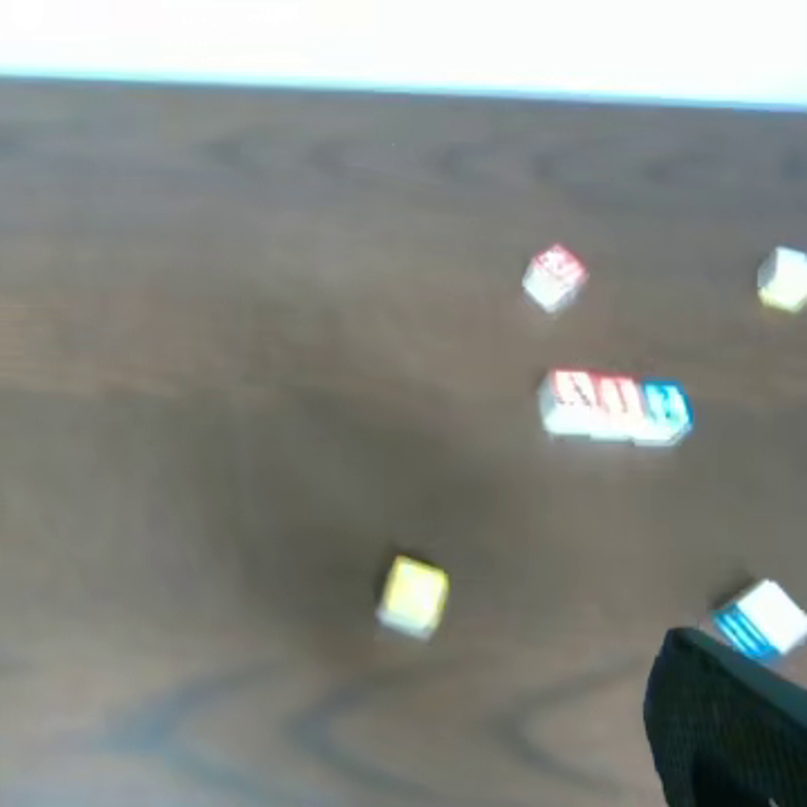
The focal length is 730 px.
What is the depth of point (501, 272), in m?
0.582
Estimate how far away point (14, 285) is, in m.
0.544
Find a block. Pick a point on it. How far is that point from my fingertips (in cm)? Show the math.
Where the fingertips would meet: at (301, 662), depth ≈ 9.5 cm
Block: at (787, 279), depth ≈ 56.5 cm
Ahead = object depth - fingertip depth = 56.5 - 9.5 = 47.0 cm
Right of the fingertips ≈ 37.6 cm
Down from the fingertips ≈ -13.3 cm
Straight-line distance = √(ahead² + right² + down²) = √(47.0² + 37.6² + (-13.3)²) = 61.6 cm
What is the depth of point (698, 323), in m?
0.568
